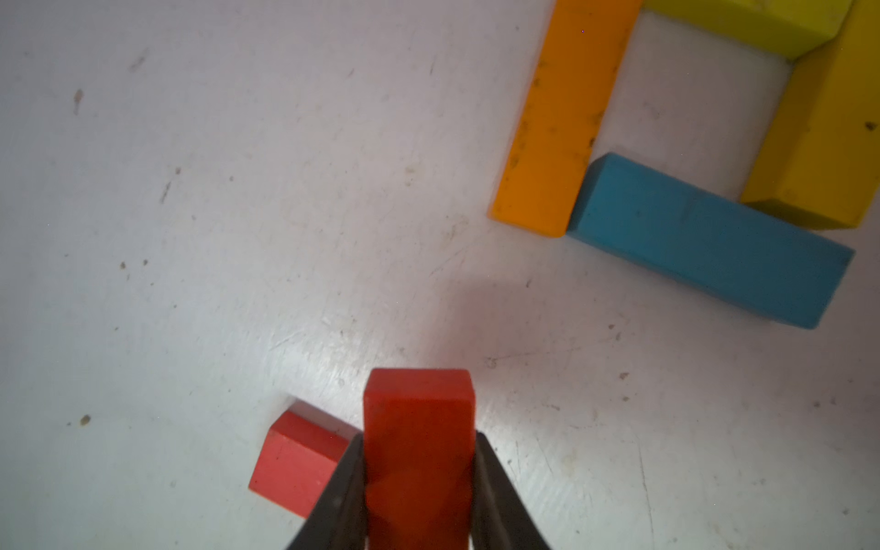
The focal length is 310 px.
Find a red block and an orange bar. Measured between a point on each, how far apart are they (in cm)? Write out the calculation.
Red block: pixel (418, 409), depth ≈ 7.8 cm
Orange bar: pixel (566, 113), depth ≈ 11.1 cm
Difference in the image plane ≈ 10.1 cm
Depth difference = 11.1 - 7.8 = 3.3 cm
Straight-line distance = √(difference in the image plane² + depth difference²) = √(10.1² + 3.3²) = 10.6 cm
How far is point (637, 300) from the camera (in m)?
0.128
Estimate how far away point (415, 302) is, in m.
0.135
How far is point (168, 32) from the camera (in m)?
0.133
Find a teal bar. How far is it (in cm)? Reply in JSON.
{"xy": [709, 239], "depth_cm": 11.2}
